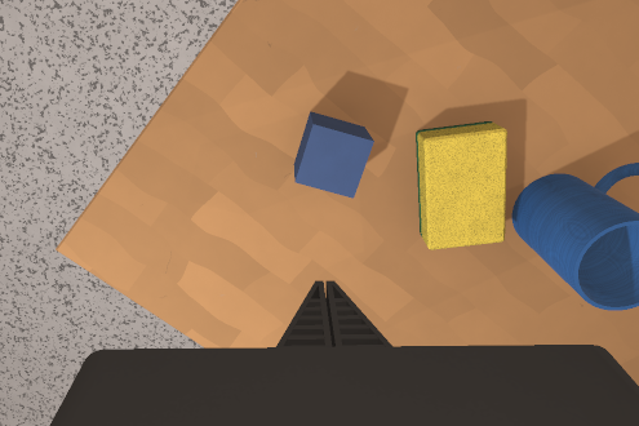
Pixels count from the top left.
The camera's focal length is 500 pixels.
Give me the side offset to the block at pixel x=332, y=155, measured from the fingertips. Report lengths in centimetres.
right: 2
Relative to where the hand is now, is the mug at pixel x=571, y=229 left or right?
right
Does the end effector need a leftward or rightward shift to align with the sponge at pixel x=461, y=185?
right
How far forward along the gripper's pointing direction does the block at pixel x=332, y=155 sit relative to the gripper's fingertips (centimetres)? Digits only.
23
